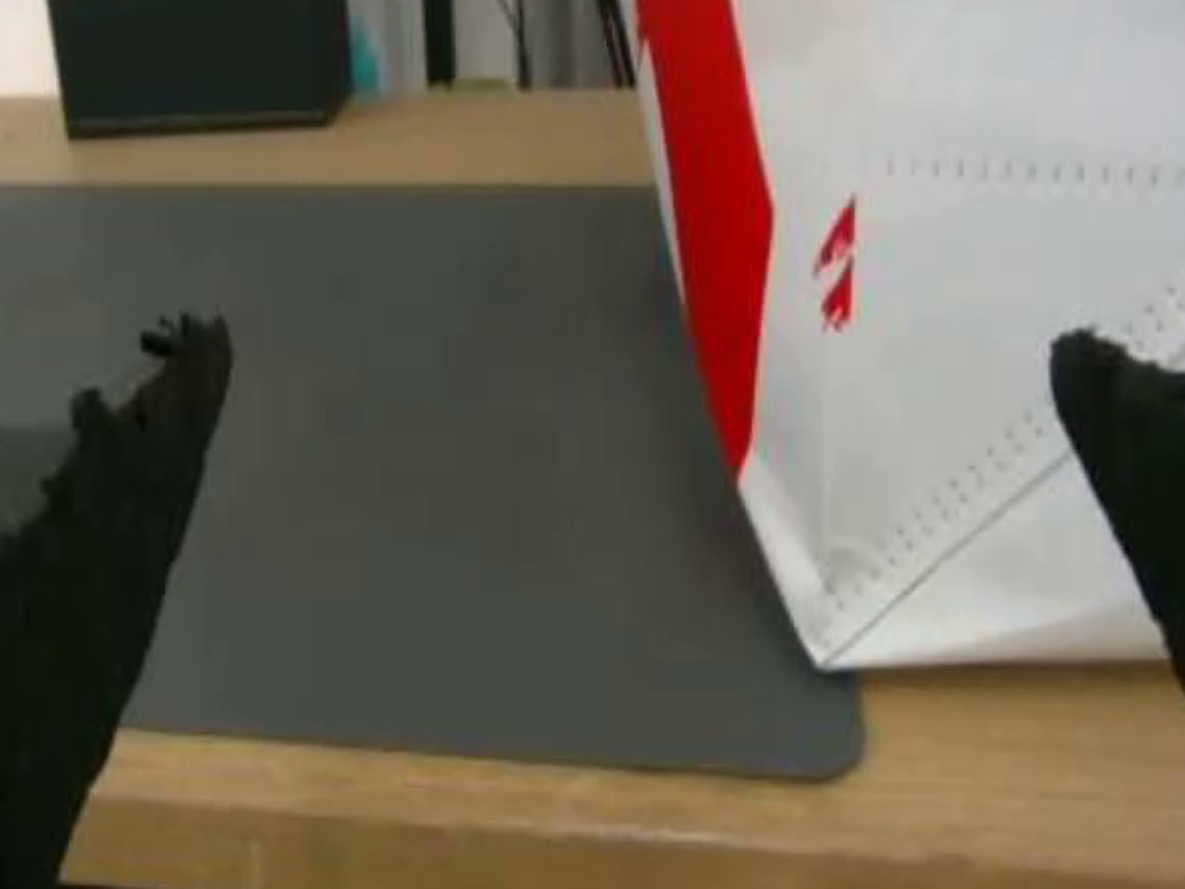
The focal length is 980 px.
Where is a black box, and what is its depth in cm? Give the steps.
Pixel: (172, 37)
Edge pixels: (55, 49), (347, 30)
Apparent size = sqrt((347 - 55)**2 + (49 - 30)**2) = 293 px
Physical size ~ 22.1 cm
Distance from the camera = focal length * physical size / apparent size = 980 * 22.1 / 293 = 73.9 cm
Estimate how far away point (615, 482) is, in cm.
38.0
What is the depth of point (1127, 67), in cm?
23.1
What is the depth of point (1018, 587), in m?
0.266
